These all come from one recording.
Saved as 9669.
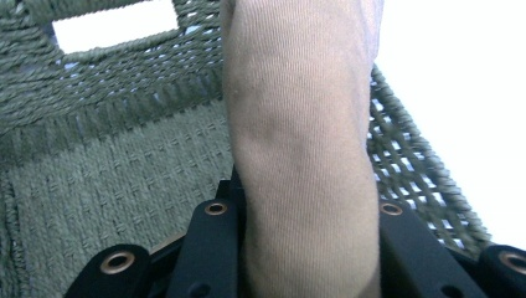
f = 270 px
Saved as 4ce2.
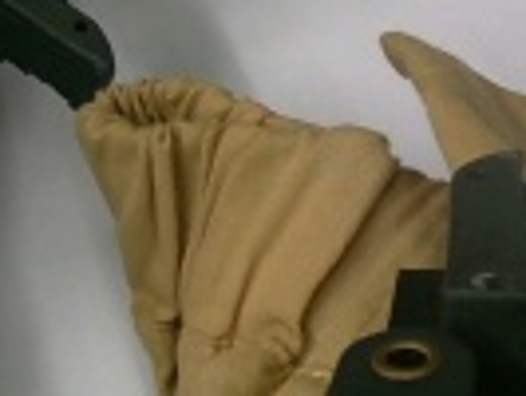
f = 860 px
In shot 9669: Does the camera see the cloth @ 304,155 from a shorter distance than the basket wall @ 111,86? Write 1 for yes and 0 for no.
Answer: 1
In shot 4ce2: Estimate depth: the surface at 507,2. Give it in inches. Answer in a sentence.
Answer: I'd say 8.9 inches.
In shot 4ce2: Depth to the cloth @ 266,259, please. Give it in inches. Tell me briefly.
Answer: Depth: 5.5 inches.
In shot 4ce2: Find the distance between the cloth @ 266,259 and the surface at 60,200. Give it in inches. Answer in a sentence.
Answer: The distance is about 4.6 inches.
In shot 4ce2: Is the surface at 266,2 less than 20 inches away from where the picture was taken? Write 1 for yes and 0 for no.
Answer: 1
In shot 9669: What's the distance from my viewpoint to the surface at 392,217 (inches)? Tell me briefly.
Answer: Somewhere near 3.0 inches.
